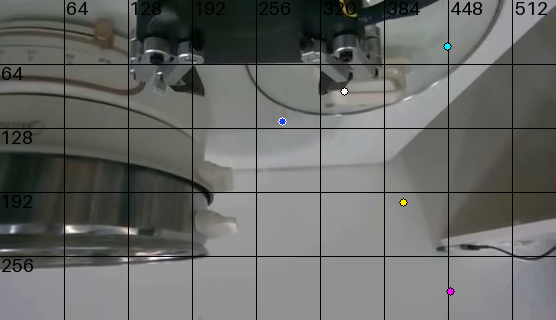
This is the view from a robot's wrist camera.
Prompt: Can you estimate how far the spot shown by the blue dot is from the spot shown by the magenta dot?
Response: 0.532 metres

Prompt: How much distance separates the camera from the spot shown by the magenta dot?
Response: 0.623 metres

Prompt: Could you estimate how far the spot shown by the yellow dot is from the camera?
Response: 0.695 metres

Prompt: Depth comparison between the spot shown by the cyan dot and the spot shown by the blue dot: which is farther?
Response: the spot shown by the blue dot

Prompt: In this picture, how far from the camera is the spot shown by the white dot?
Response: 0.316 metres

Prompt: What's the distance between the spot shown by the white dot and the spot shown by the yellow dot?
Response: 0.483 metres

